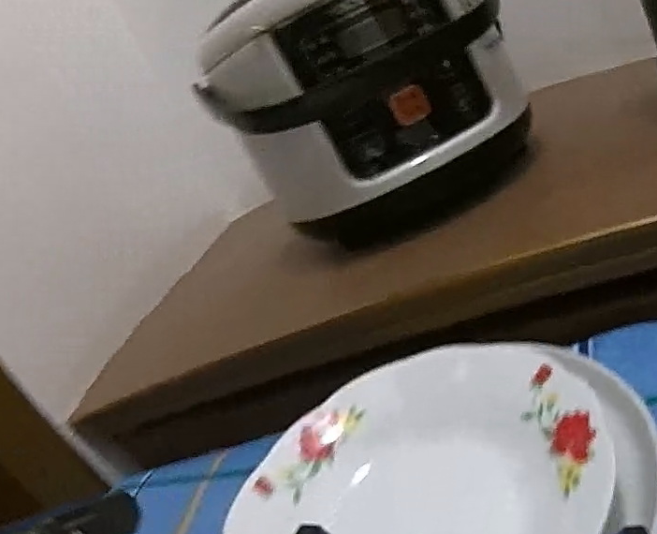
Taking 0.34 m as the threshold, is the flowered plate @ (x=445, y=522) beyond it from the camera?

No

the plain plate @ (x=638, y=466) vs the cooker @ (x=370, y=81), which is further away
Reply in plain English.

Checking the plain plate @ (x=638, y=466) against the cooker @ (x=370, y=81), the farther from the camera turns out to be the cooker.

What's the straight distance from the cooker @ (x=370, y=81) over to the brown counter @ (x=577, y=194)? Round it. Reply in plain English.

The brown counter @ (x=577, y=194) lies at a distance from the cooker @ (x=370, y=81) of about 0.14 m.

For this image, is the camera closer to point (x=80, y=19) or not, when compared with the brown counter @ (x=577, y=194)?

No

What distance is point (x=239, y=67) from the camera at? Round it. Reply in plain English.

The z-distance from the camera to point (x=239, y=67) is 0.36 m.

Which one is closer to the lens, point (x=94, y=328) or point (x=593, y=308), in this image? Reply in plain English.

Of point (x=94, y=328) and point (x=593, y=308), the shallower in depth is point (x=593, y=308).

